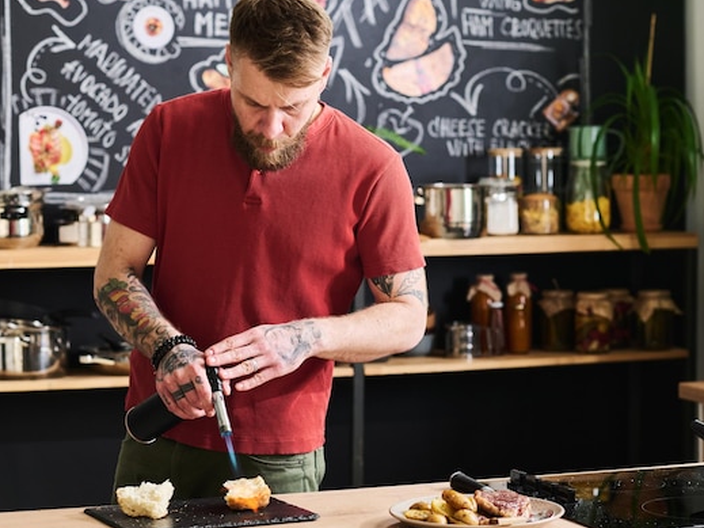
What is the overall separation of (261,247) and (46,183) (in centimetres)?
194

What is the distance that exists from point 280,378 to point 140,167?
0.50 metres

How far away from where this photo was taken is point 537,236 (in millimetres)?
4618

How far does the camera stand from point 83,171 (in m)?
4.41

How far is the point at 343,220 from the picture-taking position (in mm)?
2665

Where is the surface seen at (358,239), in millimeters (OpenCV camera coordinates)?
(14, -49, 2704)

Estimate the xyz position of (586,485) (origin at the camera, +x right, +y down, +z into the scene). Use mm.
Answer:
(439, 414, 2514)

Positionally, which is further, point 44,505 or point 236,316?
point 44,505

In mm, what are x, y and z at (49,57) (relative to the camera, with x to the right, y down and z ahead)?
(-974, -664, 4362)

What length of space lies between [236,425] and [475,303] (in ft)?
7.39

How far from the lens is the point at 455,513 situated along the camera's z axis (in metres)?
2.14

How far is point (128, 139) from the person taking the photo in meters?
4.46

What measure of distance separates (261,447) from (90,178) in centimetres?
205

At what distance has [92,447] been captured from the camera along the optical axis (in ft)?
14.7

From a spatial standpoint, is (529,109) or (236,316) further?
(529,109)

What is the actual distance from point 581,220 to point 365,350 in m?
2.25

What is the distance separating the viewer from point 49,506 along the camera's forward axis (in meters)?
4.44

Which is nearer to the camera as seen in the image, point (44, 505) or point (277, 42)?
point (277, 42)

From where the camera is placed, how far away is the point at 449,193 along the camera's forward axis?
176 inches

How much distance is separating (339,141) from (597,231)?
7.32 ft

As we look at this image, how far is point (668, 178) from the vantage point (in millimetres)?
4761
